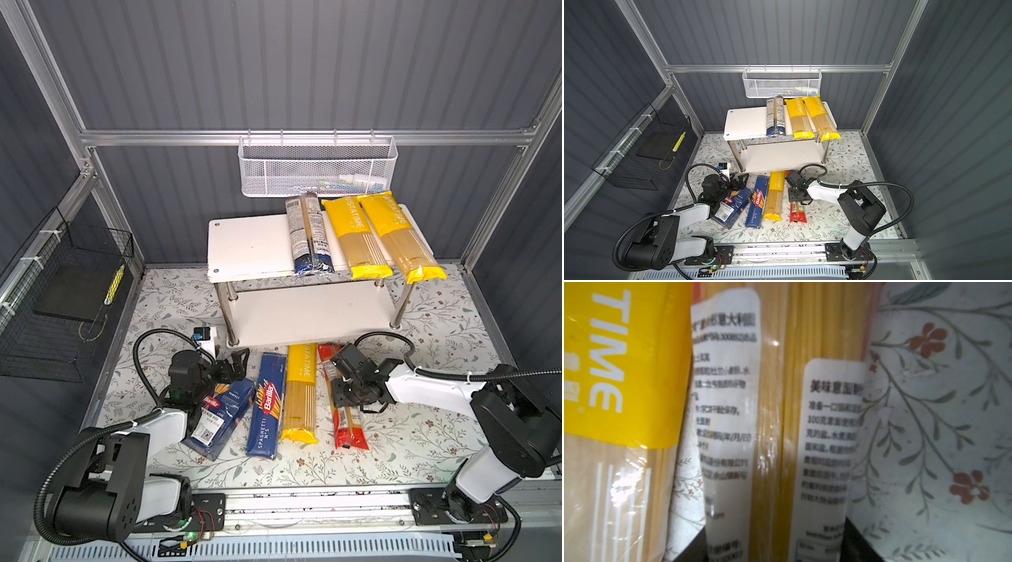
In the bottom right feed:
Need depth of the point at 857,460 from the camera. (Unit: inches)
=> Its depth is about 3.5 in.
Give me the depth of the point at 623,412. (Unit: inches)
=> Somewhere near 3.1 in.
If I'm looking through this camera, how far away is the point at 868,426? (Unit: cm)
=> Approximately 8.7 cm.
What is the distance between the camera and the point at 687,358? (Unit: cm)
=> Maybe 9.0 cm.
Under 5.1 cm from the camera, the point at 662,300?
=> nope
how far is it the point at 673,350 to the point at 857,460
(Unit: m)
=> Best guess: 0.114 m.
